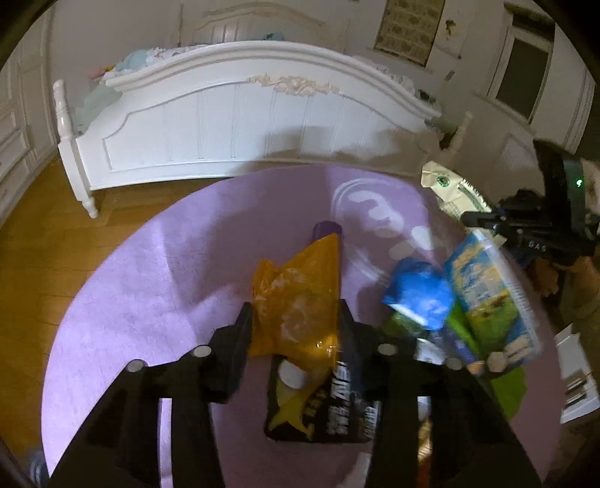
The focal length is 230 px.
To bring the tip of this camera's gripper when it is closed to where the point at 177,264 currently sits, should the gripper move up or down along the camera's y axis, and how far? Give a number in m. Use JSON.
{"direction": "up", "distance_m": 0.025}

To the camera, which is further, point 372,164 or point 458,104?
point 458,104

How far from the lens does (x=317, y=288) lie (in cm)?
11.8

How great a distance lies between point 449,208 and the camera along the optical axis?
0.213 meters

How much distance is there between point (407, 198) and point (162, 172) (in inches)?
36.44

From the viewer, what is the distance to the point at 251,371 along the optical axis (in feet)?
0.372

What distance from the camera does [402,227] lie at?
0.718 ft

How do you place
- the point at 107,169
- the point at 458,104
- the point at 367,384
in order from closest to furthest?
the point at 367,384, the point at 107,169, the point at 458,104

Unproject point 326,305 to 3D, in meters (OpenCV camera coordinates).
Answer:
(0.016, 0.028, 0.115)

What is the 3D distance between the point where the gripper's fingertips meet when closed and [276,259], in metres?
0.045

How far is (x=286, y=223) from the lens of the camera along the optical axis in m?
0.187

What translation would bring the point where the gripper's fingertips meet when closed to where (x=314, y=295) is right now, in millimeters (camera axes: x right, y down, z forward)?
(10, -12, -14)

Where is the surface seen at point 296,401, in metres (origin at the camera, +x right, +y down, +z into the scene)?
(0.001, 0.082, 0.106)

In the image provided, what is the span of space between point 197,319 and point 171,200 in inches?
40.30

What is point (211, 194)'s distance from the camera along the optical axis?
0.623 ft

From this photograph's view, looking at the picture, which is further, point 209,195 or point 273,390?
point 209,195

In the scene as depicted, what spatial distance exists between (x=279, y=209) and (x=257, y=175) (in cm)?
5.1

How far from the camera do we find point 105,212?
0.848 m

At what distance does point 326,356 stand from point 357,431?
0.173 feet

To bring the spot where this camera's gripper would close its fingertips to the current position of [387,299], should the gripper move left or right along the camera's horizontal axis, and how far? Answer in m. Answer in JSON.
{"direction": "right", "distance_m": 0.057}

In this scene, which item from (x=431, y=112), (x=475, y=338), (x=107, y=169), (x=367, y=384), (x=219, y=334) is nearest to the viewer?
(x=367, y=384)

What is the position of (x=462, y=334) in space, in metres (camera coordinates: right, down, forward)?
(0.134, 0.067, 0.140)

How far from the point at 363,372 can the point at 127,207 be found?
1.192 m

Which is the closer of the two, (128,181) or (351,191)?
(351,191)

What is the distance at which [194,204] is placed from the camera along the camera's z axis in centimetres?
17.8

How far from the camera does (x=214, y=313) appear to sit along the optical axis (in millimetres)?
129

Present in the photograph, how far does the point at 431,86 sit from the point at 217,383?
2945 millimetres
